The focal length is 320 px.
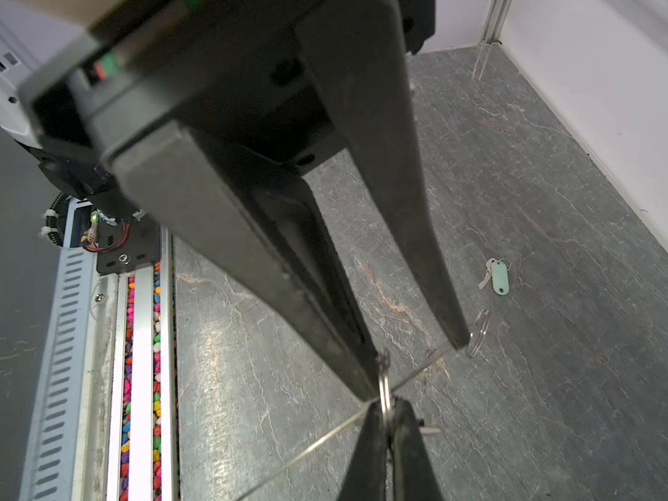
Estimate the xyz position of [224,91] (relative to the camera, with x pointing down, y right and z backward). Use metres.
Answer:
(-0.030, -0.021, -0.068)

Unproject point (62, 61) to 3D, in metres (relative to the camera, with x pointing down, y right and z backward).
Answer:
(-0.036, -0.054, -0.073)

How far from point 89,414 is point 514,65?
88.9cm

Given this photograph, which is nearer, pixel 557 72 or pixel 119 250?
pixel 119 250

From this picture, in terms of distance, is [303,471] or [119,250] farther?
[119,250]

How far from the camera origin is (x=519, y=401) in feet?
1.152

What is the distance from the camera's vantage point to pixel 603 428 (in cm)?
32.9

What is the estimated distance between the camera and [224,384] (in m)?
0.392

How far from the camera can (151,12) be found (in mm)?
67

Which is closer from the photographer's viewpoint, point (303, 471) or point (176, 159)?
point (176, 159)

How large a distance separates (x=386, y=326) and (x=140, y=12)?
379mm

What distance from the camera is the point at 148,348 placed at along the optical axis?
422 mm

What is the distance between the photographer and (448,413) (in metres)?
0.354

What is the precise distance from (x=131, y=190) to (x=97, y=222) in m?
0.517

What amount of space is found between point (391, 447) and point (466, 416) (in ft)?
1.076

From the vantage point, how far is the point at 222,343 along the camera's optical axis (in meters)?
0.412

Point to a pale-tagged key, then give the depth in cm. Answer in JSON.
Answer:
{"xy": [498, 276], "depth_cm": 42.1}

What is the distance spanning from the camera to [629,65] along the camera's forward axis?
0.436 m
